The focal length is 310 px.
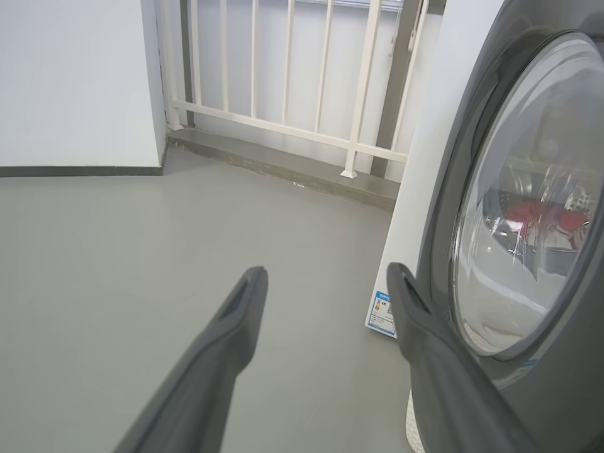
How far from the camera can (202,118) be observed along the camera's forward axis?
66.12 inches

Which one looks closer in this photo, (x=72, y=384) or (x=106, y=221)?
(x=72, y=384)

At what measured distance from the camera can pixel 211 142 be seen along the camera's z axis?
63.03 inches

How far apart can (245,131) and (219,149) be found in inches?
6.67

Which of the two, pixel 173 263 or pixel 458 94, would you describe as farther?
pixel 173 263

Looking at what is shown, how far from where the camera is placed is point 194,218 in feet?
3.68

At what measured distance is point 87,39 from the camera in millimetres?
1130

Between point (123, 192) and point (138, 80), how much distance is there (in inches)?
17.29

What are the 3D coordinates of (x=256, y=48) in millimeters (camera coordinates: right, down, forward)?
(-192, -752, 1296)

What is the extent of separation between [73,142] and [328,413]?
137.9 cm

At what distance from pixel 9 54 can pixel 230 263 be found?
1097 mm

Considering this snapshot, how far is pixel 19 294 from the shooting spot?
752 millimetres

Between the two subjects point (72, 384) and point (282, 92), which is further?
point (282, 92)

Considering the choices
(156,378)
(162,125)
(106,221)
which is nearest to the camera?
(156,378)

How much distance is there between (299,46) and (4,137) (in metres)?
1.18

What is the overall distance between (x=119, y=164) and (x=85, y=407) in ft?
3.56

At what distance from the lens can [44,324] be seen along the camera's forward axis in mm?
679

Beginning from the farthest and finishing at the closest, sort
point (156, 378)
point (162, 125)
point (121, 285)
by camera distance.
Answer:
point (162, 125) > point (121, 285) > point (156, 378)

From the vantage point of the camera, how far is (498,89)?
14.53 inches

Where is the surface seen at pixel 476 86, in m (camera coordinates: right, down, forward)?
(0.239, -0.193, 0.390)

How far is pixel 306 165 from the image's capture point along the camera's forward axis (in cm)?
141.4

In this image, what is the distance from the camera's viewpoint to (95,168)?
4.440ft

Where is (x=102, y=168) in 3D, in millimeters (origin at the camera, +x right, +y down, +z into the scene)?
(-835, -245, 1358)
